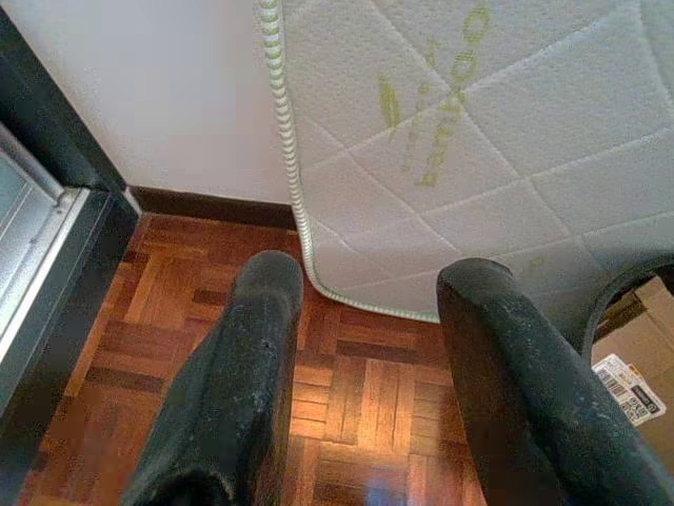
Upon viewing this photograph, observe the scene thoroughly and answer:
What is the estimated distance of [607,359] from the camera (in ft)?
1.55

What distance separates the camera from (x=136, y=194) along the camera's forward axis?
0.75 metres

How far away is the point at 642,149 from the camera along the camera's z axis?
0.981 ft

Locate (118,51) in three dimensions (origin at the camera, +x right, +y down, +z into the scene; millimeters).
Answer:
(-243, -222, 459)

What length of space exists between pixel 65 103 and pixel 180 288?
1.066 ft

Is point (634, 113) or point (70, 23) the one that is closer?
point (634, 113)

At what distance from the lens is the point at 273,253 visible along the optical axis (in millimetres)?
100

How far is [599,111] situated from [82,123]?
622mm

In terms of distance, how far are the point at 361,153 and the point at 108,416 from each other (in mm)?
570

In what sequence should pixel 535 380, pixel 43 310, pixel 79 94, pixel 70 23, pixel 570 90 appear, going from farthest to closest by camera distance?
pixel 43 310 > pixel 79 94 > pixel 70 23 > pixel 570 90 > pixel 535 380

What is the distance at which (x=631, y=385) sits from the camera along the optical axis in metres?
0.48

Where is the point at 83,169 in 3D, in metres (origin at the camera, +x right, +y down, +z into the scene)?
(-0.395, -0.131, 0.647)

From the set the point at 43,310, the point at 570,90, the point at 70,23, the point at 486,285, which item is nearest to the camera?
the point at 486,285

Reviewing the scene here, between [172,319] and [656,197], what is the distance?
0.67 metres

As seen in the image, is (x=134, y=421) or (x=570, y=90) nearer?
(x=570, y=90)

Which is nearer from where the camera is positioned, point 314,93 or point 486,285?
point 486,285

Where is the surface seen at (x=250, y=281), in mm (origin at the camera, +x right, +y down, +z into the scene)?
(-18, 5, 84)

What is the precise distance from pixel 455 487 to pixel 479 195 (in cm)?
43.0

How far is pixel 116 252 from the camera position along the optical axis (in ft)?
2.42

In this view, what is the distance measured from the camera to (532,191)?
0.35 metres

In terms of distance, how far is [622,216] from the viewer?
0.36 m

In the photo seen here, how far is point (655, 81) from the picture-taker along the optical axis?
0.833ft

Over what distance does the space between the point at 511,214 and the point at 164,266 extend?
1.964ft
